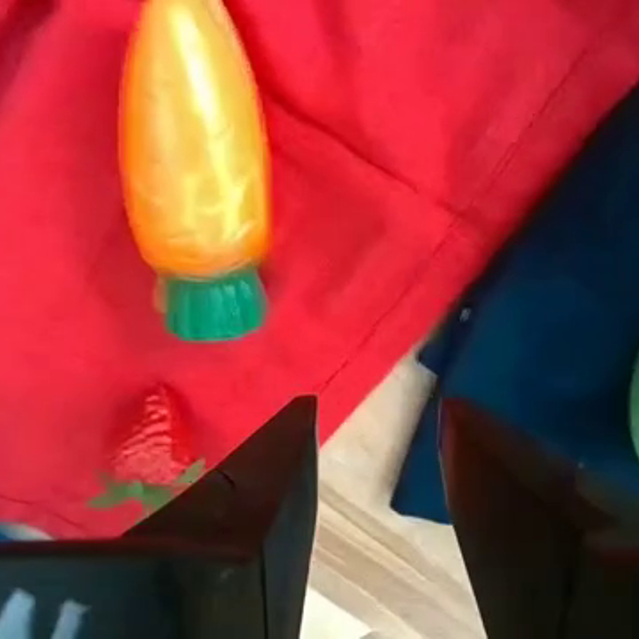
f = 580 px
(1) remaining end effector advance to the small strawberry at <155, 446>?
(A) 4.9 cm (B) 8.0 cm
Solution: (B) 8.0 cm
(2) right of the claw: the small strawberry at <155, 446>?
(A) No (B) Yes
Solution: (A) No
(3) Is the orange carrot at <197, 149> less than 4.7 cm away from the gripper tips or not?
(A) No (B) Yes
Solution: (A) No
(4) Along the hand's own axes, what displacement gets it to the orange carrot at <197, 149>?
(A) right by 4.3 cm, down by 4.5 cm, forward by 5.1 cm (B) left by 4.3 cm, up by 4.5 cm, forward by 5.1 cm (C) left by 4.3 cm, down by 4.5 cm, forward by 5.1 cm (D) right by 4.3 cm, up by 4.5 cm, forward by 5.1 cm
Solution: (B) left by 4.3 cm, up by 4.5 cm, forward by 5.1 cm
